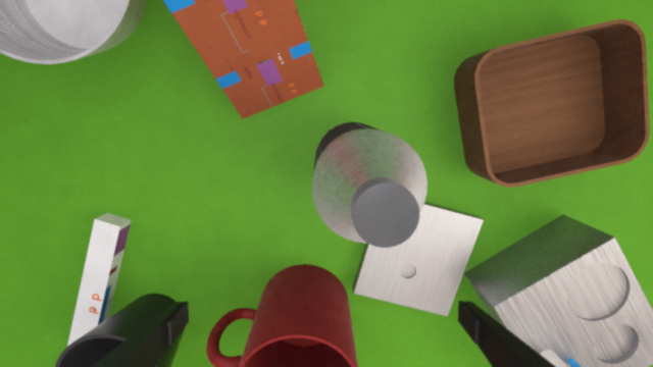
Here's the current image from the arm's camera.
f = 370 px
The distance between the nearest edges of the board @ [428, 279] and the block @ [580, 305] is 0.3 inches.
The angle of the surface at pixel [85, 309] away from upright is 90°.
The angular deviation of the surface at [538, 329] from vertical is 90°.
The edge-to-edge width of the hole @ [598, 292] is 2.1 inches.
